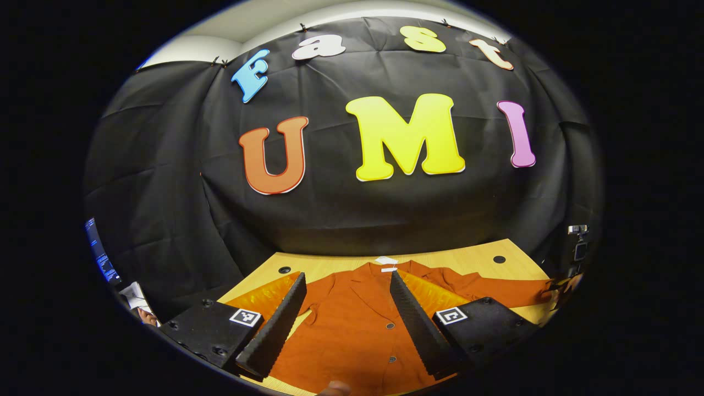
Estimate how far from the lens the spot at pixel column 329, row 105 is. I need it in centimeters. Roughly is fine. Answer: 51
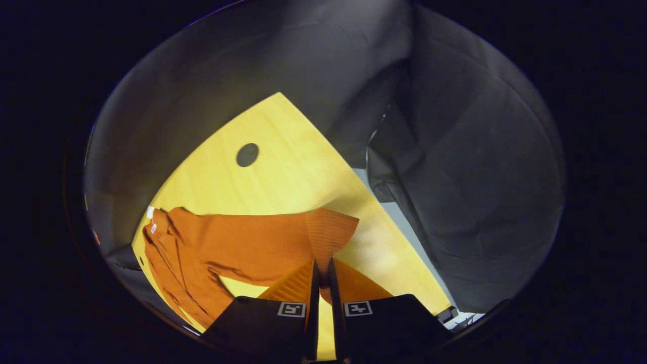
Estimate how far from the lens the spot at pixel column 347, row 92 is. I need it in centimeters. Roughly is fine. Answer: 38
